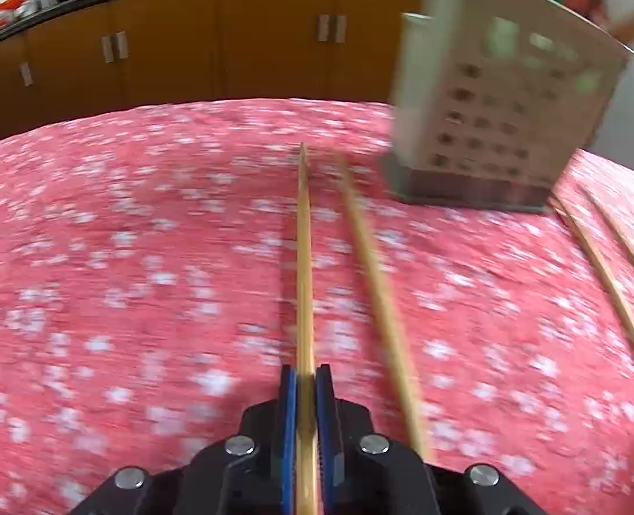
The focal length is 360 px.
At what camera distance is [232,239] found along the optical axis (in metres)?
0.175

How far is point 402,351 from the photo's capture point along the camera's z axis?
0.137 m

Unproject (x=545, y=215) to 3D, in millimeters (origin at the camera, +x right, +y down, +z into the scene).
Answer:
(169, -35, 223)

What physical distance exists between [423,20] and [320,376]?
0.176 meters

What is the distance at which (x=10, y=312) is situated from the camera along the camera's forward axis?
0.129m

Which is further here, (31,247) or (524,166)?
(524,166)

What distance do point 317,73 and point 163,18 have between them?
1.931ft

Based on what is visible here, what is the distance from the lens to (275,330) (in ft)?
0.463

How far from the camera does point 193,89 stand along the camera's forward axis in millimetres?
1147

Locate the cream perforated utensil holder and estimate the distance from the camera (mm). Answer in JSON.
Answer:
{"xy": [491, 102], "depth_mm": 160}

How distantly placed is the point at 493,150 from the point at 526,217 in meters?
0.065

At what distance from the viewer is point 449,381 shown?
0.131 meters

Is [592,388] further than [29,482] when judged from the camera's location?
Yes

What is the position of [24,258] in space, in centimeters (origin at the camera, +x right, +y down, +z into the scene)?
(-16.8, -0.4, 15.4)

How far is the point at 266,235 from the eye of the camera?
0.178m

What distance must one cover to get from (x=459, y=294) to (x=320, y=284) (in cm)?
6.8

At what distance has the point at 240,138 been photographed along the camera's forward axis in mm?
245

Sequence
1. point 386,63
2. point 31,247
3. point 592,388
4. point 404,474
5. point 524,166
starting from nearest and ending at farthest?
point 404,474
point 592,388
point 31,247
point 524,166
point 386,63
